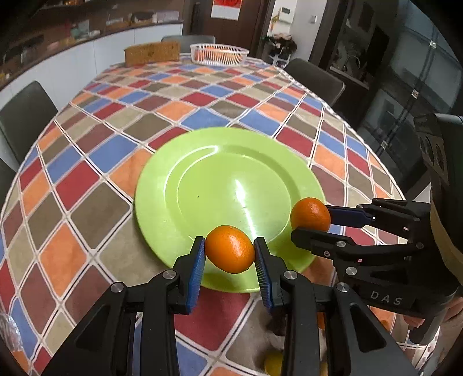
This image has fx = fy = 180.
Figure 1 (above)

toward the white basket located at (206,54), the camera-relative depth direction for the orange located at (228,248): farther
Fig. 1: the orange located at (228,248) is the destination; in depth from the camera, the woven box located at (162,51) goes closer
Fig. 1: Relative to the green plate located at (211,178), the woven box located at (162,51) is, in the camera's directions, 265 millimetres left, 604 millimetres up and 327 millimetres forward.
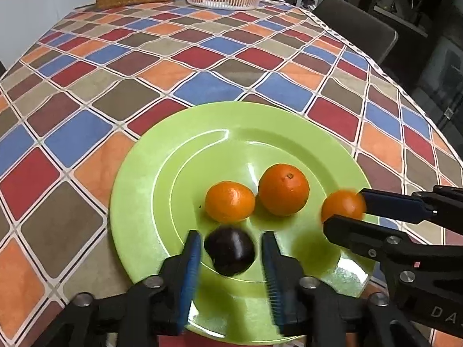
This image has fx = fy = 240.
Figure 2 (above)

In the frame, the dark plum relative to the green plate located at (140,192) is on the right.
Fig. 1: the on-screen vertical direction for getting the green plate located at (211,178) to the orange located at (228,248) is down
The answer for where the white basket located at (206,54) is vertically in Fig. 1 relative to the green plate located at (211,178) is up.
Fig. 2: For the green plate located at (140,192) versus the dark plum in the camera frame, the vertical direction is up.
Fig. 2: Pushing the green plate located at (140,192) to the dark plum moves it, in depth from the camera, closer
